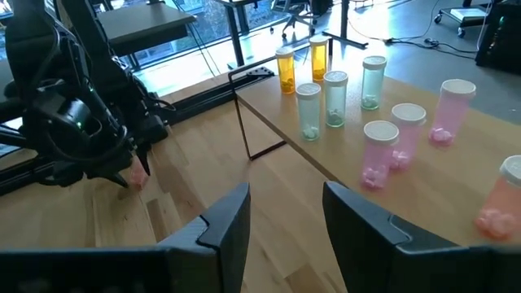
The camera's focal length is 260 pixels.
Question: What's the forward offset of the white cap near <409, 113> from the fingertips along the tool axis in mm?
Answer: Around 116 mm forward.

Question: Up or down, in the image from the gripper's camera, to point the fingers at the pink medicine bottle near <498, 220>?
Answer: Move down in the image.

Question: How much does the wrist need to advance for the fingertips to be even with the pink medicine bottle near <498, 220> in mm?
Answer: The pink medicine bottle near <498, 220>: 58 mm.

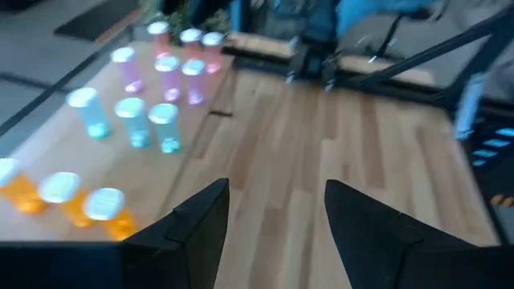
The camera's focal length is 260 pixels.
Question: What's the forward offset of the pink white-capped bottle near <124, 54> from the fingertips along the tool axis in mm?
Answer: Around 281 mm forward.

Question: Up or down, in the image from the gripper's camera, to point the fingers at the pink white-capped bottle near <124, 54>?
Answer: Move up in the image.

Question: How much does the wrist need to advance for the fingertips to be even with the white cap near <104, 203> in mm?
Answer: The white cap near <104, 203>: 85 mm.

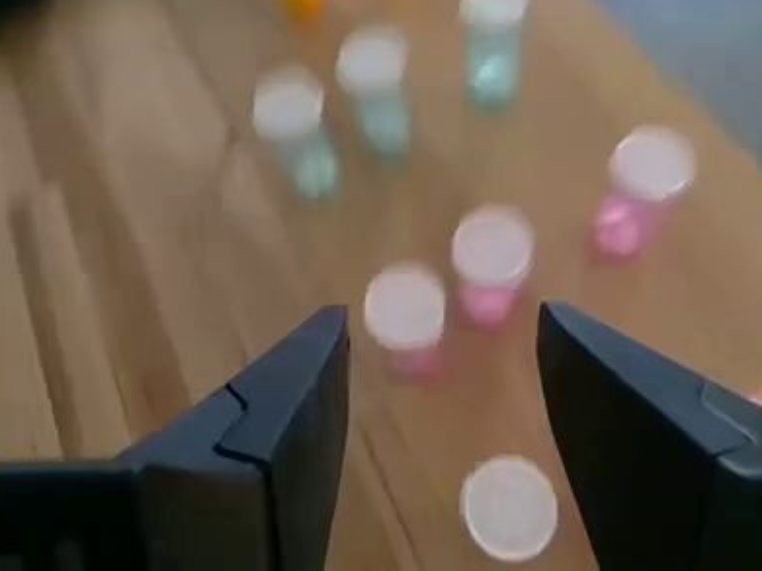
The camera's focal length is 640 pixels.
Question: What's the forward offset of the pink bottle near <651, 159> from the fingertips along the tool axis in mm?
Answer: Around 119 mm forward.

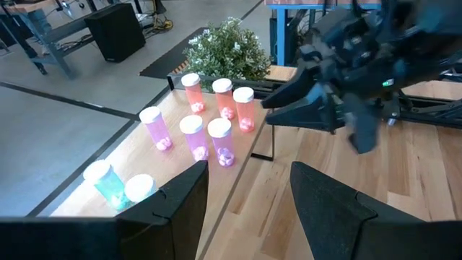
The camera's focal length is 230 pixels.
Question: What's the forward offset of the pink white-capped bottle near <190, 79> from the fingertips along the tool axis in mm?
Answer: Around 265 mm forward.

